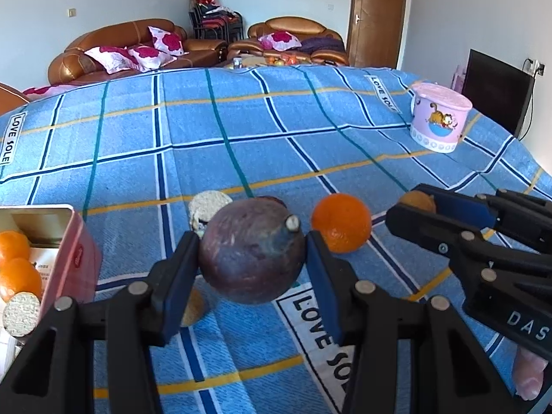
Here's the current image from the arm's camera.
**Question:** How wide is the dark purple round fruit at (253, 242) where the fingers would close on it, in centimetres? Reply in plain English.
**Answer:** The breadth of the dark purple round fruit at (253, 242) is about 4.3 centimetres.

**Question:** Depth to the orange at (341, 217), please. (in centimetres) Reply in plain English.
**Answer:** Seen from the camera, the orange at (341, 217) lies at a depth of 17.7 centimetres.

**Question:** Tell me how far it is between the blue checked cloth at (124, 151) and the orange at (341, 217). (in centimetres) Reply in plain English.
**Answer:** A straight line from the blue checked cloth at (124, 151) to the orange at (341, 217) would be 23.7 centimetres long.

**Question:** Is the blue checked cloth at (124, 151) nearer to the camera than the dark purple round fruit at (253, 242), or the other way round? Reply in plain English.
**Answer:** Weighing the dark purple round fruit at (253, 242) against the blue checked cloth at (124, 151) for camera distance, the nearer is the dark purple round fruit.

